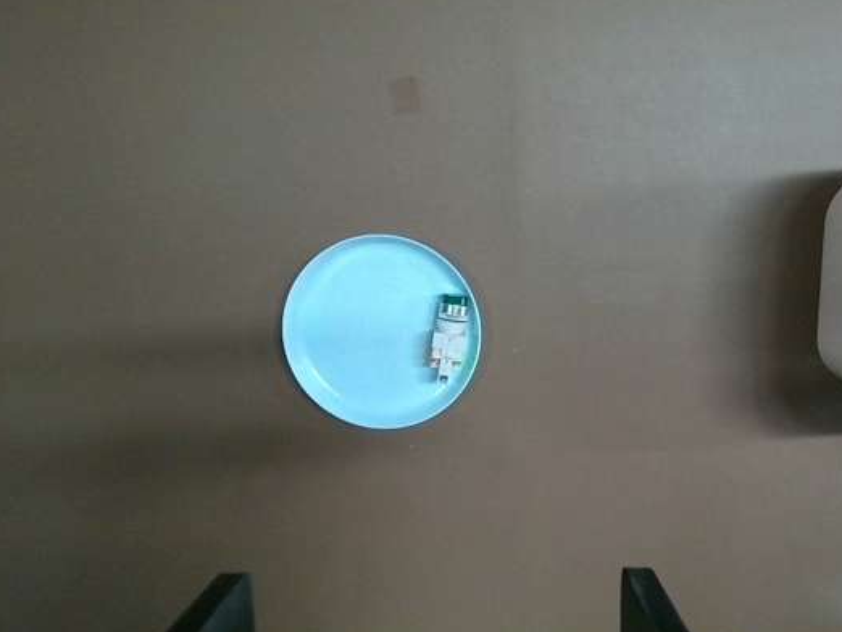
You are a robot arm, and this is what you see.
> Test: the light blue plate located at <362, 305> width greater than 40 centimetres?
no
> Guess how far the light blue plate located at <362, 305> is from the lens.
59.1 centimetres
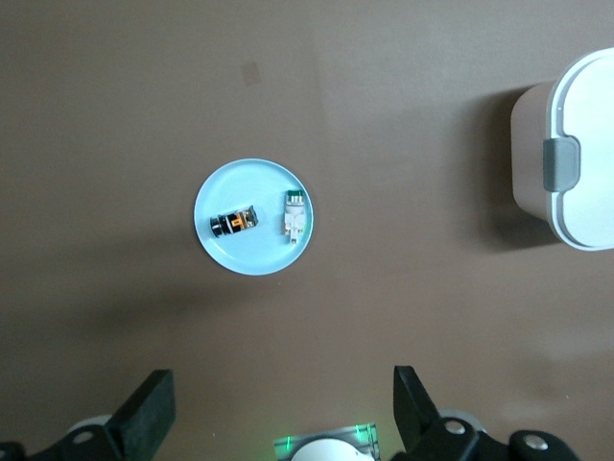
> Guess how far the light blue plate located at <259, 250> is from the lens.
60.7 centimetres
